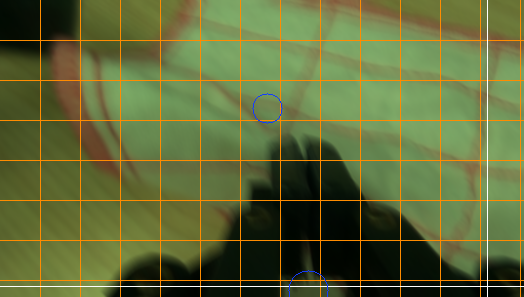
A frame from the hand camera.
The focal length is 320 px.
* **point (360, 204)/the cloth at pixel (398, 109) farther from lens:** The cloth at pixel (398, 109).
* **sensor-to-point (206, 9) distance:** 8.5 in.
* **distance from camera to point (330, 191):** 3.0 in.
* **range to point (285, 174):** 3.3 in.
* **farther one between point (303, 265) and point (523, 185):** Point (523, 185).
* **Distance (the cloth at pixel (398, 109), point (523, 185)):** 2.6 in.
